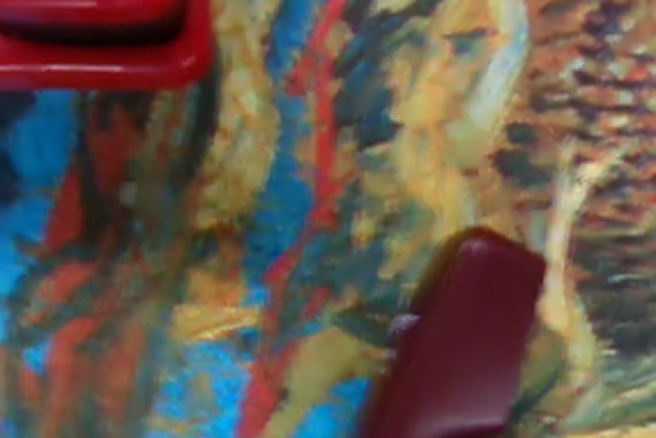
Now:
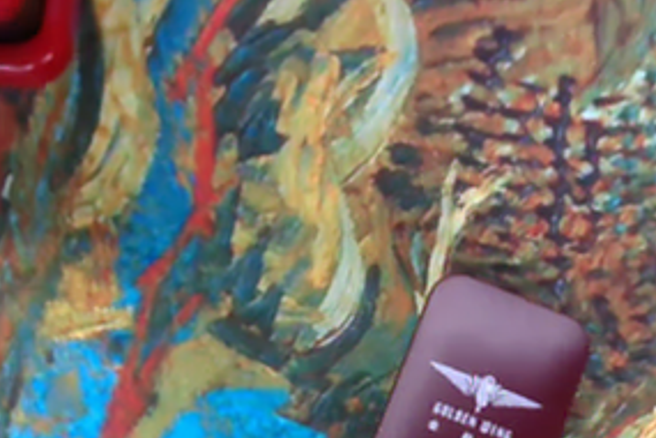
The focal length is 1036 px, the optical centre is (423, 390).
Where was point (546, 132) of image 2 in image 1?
out of view
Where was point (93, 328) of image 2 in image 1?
[222, 328]
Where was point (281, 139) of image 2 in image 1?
[397, 126]
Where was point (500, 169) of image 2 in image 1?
[617, 141]
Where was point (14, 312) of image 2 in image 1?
[144, 318]
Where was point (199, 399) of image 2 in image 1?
[328, 391]
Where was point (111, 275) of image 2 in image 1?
[238, 274]
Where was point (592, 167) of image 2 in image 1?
out of view
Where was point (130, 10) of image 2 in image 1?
[244, 10]
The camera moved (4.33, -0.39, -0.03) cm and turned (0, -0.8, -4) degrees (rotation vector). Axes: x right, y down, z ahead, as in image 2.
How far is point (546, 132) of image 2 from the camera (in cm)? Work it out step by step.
In image 1: out of view, so can't triangulate
Estimated depth ≈ 30.8 cm
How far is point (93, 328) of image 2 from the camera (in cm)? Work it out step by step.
In image 1: (222, 328)
Lens distortion: small
With the camera's turn undone = (222, 328) rotated by (0, 0.8, 4) degrees = (242, 315)
Shift in x = 242 - 93 = 149 px
Pixels from centre = 242 - 423 = -181 px
Depth = (focal length · move right - pixels from centre · move ahead) / shift = (1036 · 4.33 - (-181) · (-0.03)) / 149 = (4485.88 - 5.43) / 149 = 4480.45 / 149 = 30.1 cm
